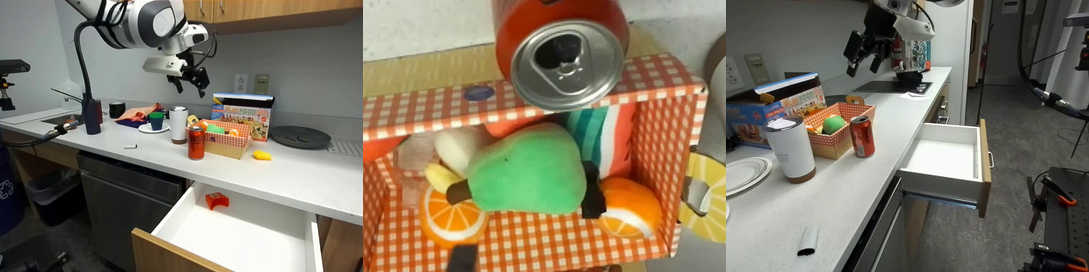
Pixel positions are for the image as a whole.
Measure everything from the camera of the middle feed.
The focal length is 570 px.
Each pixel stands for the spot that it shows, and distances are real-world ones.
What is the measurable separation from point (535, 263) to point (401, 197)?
13.4 centimetres

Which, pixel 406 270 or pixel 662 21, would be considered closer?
pixel 662 21

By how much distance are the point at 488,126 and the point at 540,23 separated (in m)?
0.15

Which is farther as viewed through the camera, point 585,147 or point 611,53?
point 585,147

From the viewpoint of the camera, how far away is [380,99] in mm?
350

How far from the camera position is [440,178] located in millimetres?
417

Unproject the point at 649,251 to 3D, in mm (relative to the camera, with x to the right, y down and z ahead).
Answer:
(82, 91, 446)

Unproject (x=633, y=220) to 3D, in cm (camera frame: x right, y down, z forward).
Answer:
(6.4, 6.2, 41.2)

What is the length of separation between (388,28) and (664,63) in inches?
7.25

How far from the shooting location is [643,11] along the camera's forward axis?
1.327 ft

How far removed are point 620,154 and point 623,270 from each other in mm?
157

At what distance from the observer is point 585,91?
0.29m

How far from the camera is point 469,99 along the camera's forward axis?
1.105 ft

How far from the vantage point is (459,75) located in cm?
36.6

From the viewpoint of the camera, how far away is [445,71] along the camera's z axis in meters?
0.37

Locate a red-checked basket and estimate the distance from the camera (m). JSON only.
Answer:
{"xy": [536, 242], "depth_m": 0.461}

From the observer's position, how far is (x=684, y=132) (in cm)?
35.9
